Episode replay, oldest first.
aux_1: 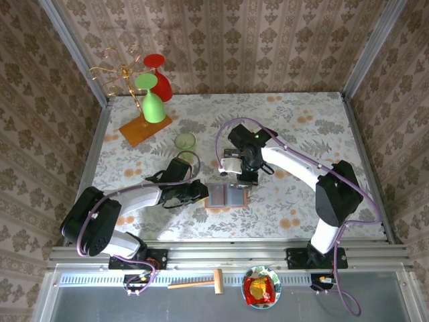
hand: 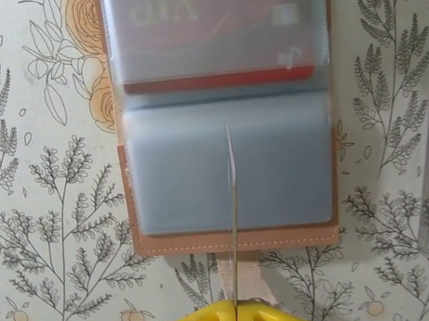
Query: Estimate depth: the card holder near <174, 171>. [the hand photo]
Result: 17.4 centimetres
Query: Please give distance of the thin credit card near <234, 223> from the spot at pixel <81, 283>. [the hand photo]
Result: 9.8 centimetres
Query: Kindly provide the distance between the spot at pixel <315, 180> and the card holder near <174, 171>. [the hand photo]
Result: 6.7 centimetres
